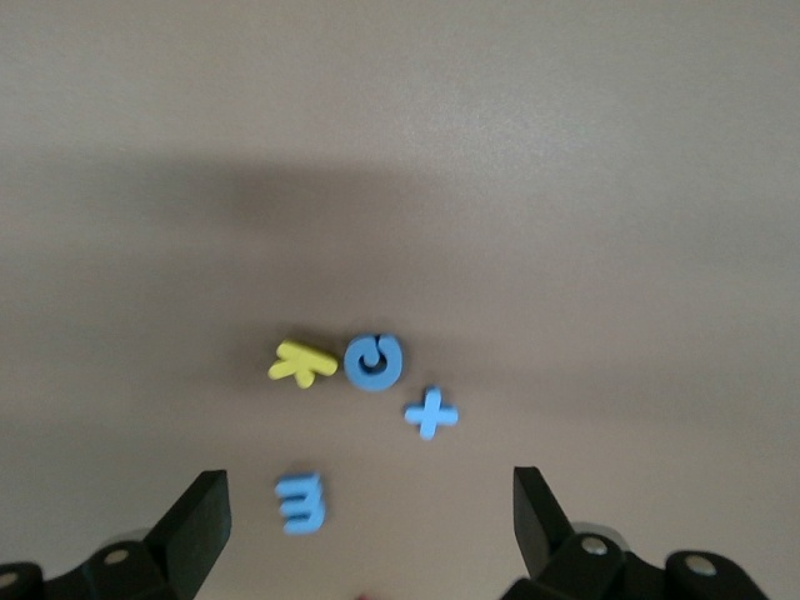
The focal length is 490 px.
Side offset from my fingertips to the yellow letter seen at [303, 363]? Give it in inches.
1.7 to the left
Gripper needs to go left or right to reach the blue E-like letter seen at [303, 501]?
left
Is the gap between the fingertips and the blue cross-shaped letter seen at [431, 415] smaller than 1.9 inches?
No.
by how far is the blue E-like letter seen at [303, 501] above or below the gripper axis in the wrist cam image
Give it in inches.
2.9 down
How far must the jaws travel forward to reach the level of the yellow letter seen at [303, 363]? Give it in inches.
4.0
